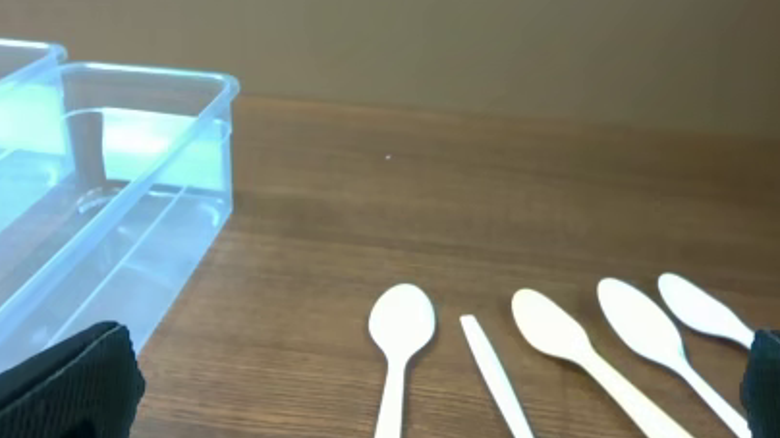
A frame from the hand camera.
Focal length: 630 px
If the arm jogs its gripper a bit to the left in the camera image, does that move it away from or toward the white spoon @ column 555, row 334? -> Away from
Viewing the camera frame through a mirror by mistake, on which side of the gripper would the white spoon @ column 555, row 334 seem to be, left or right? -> Left
